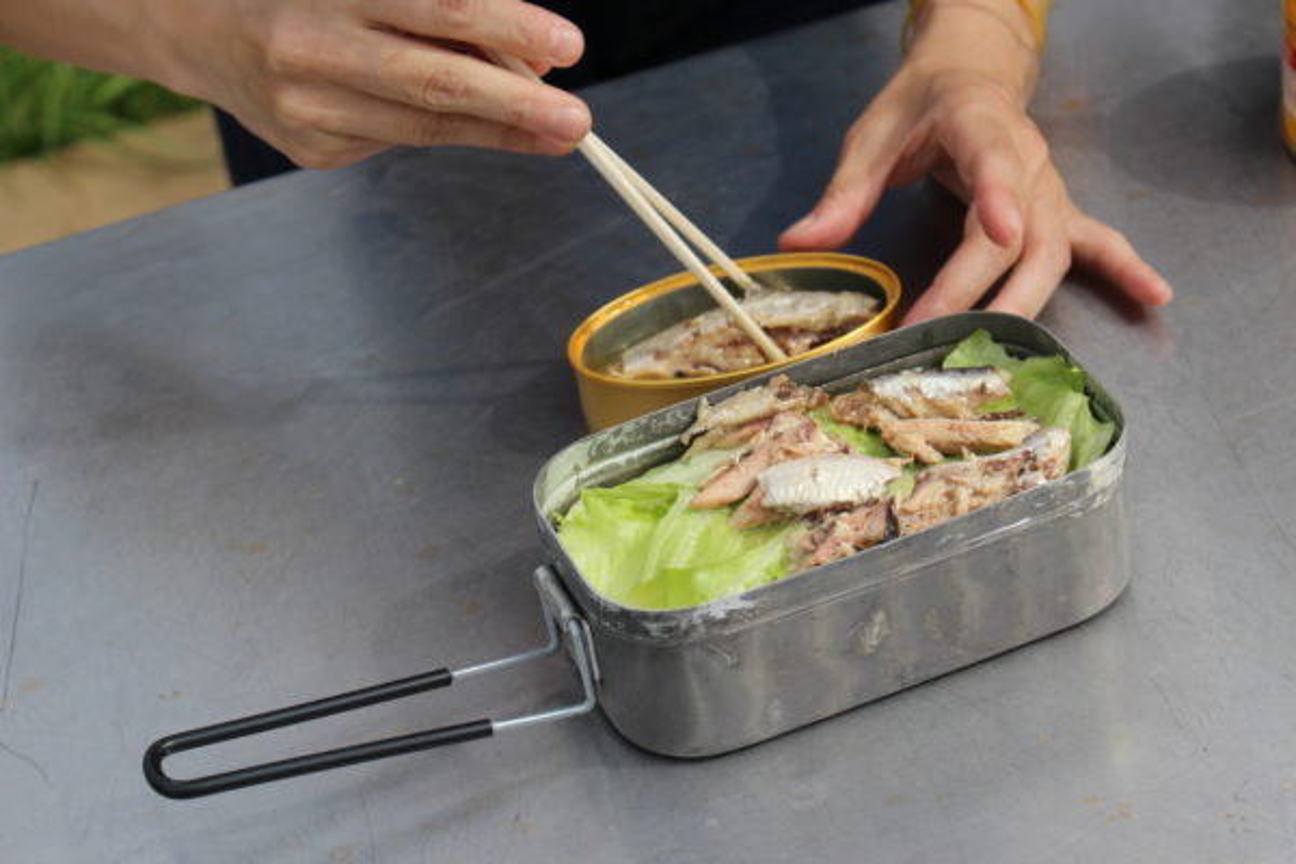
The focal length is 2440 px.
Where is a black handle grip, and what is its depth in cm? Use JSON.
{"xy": [305, 761], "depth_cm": 63.5}
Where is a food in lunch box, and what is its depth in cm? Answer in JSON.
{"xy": [832, 471], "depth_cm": 65.9}
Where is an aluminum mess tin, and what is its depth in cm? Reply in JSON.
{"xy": [774, 625], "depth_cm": 62.5}
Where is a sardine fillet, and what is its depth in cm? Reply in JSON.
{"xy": [921, 396], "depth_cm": 70.0}
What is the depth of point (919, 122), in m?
0.867
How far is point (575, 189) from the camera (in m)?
0.968
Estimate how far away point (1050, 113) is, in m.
0.954
